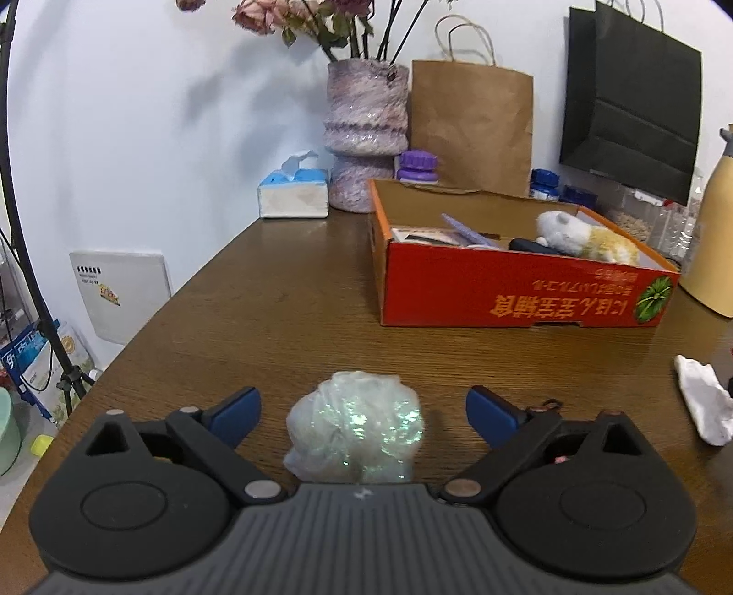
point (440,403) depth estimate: 0.199 m.
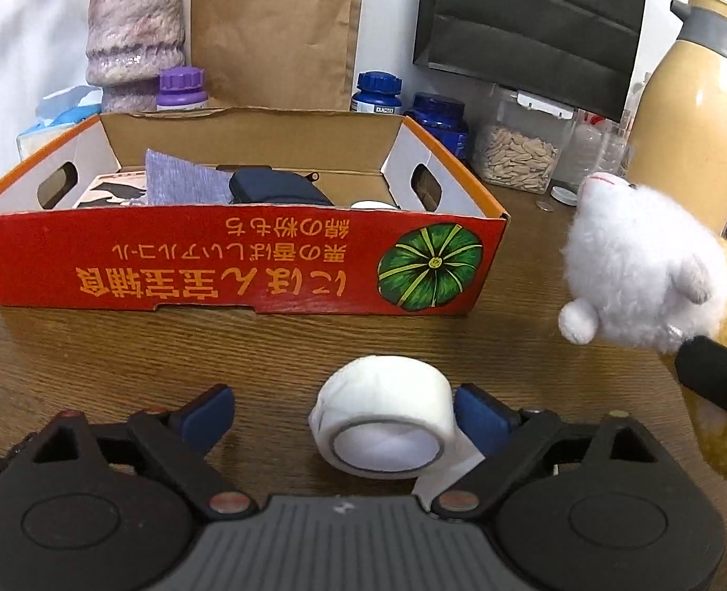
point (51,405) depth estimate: 0.139 m.
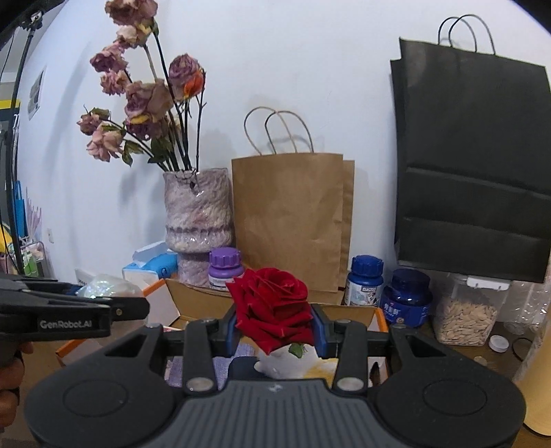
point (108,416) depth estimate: 0.037 m.
